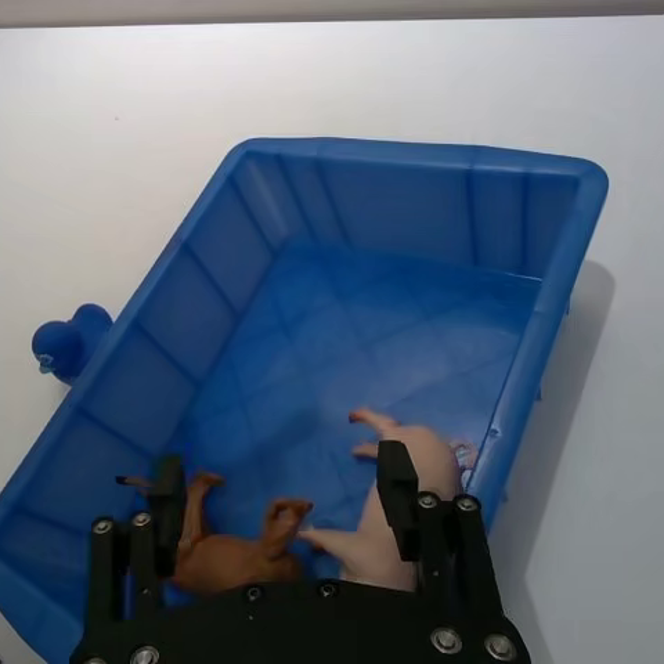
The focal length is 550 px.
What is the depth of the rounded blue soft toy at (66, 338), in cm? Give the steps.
True span: about 5.1 cm
Edge pixels: (44, 372), (90, 303)
Span in pixels = sqrt((90 - 44)^2 + (372 - 303)^2) = 83 px
Depth = focal length * true span / span in pixels = 550 * 5.1 / 83 = 33.8 cm
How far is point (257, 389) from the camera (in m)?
0.292
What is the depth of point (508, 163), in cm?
22.2
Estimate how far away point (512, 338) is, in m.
0.258
